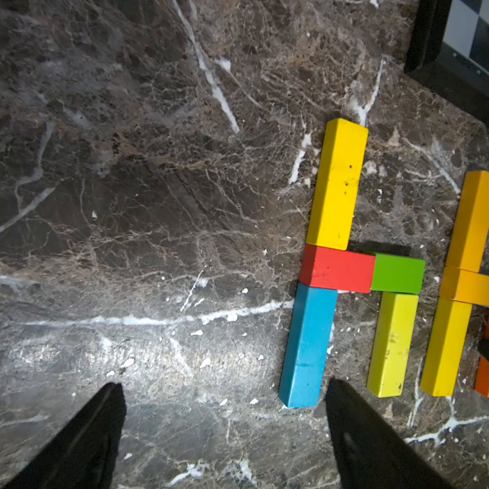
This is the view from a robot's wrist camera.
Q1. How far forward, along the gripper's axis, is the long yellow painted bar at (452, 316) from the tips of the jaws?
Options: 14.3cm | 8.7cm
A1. 14.3cm

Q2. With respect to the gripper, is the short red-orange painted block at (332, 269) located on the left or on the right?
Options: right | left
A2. right

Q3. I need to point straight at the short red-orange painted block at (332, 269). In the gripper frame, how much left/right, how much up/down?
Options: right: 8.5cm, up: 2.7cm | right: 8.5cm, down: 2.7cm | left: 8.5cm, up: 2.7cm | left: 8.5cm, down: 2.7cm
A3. right: 8.5cm, down: 2.7cm

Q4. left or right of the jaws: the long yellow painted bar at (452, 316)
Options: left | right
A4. right

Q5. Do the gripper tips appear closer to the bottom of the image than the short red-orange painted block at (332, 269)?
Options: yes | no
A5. yes

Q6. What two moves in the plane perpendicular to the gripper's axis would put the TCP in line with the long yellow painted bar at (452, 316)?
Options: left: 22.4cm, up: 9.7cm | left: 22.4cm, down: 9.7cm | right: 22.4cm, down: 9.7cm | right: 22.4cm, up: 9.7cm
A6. right: 22.4cm, down: 9.7cm

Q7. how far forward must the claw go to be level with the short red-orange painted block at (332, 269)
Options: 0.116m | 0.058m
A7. 0.116m

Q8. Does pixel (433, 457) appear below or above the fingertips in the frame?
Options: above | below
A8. below

